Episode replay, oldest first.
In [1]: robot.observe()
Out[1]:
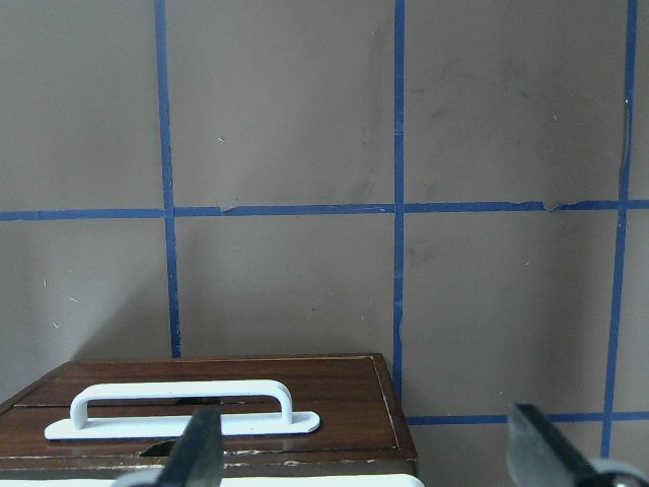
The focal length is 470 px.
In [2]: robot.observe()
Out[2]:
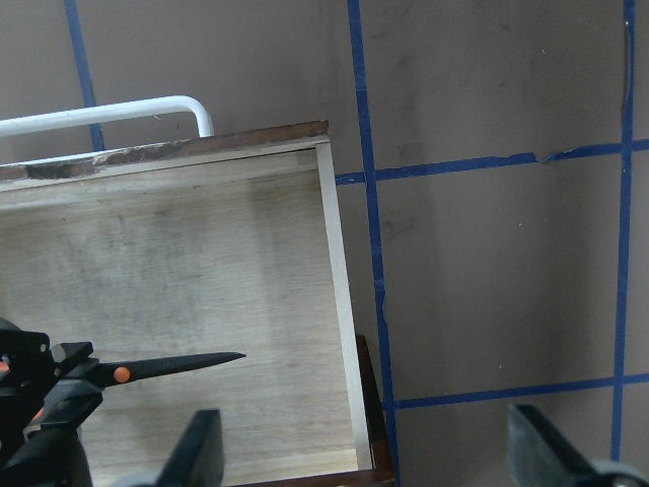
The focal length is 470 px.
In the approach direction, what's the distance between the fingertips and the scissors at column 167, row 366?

about 14.1 centimetres

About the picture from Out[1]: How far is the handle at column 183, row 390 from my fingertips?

about 23.7 centimetres

